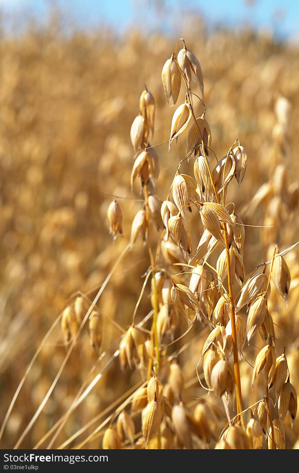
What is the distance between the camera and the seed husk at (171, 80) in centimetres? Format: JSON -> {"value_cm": 31.2}
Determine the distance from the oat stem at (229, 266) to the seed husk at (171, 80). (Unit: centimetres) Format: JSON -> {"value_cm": 9.9}
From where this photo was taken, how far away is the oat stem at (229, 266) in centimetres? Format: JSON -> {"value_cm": 27.3}
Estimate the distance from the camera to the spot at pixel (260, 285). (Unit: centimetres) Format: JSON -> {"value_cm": 28.4}
